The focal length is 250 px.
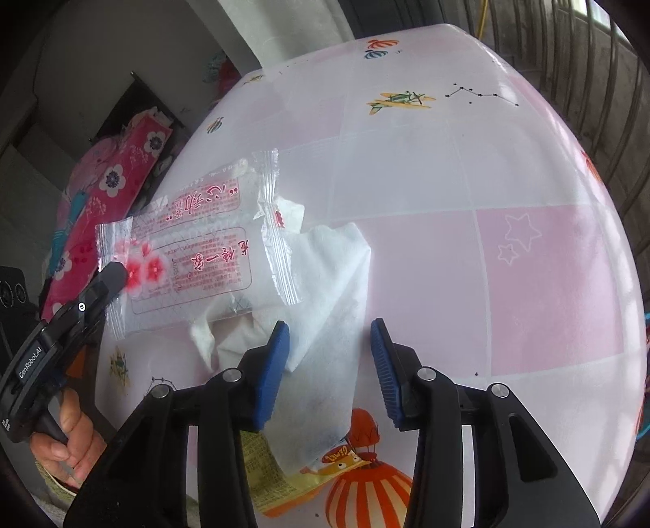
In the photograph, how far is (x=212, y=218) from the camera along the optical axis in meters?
0.124

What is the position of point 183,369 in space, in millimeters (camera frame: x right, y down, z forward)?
(-120, 84, 163)

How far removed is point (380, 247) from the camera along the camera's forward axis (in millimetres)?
147

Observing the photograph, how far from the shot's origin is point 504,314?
10.3cm

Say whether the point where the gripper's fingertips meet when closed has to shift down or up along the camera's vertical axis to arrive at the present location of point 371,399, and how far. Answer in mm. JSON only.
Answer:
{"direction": "down", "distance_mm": 31}

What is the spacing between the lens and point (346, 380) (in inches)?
4.63

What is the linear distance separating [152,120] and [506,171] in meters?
2.394

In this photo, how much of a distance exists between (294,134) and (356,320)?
0.211 metres

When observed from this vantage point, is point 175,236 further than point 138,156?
No

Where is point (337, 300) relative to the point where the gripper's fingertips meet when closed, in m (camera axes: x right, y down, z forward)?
(0.002, -0.018, 0.006)

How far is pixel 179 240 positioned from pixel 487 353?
0.567 ft

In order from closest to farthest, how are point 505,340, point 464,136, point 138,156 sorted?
1. point 505,340
2. point 464,136
3. point 138,156

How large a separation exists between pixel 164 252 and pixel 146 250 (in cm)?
1.6

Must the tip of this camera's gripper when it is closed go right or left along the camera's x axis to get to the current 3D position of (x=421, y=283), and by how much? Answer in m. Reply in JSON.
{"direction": "right", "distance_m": 0.047}

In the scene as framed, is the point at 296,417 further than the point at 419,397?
Yes

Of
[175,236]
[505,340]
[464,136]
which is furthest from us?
[464,136]

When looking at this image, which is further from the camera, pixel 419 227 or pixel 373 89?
pixel 373 89

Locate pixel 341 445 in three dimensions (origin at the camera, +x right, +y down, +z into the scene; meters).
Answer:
(0.004, 0.086, 0.097)

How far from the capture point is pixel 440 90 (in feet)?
0.636

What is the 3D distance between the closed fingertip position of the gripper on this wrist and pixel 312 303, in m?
0.020

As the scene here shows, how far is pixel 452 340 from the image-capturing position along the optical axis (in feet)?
0.359

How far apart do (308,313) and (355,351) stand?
1.25 inches

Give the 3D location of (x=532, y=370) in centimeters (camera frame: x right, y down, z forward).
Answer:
(9.8, 5.1, 8.4)

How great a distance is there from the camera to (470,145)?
0.500 ft

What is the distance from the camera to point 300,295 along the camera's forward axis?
0.135m

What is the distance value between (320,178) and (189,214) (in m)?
0.108

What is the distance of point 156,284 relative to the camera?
11.8 centimetres
